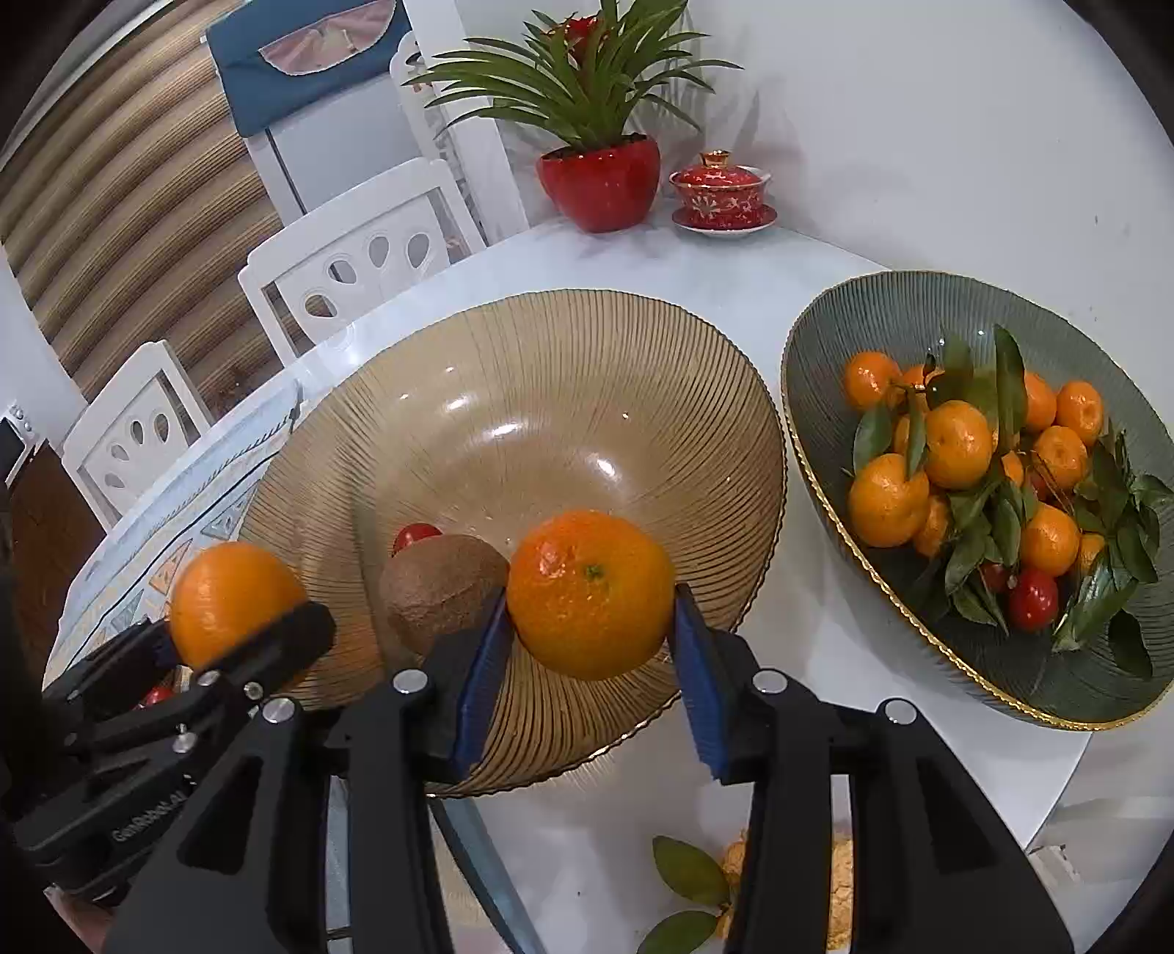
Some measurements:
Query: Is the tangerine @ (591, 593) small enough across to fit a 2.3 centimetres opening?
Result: Nope
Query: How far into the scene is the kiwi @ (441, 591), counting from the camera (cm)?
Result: Around 17 centimetres.
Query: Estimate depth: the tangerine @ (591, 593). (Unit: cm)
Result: Estimated at 10 centimetres.
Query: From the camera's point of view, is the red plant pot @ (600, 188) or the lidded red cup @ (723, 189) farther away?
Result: The red plant pot is further away.
